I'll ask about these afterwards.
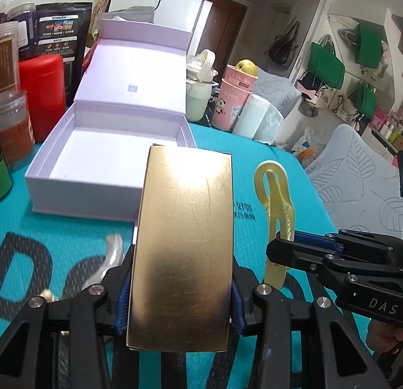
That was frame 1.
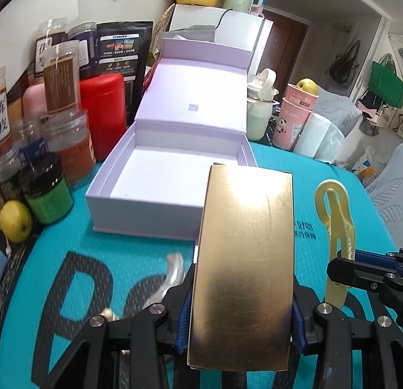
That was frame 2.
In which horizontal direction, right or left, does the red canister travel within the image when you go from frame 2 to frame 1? left
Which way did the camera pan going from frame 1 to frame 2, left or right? left
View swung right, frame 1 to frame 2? no
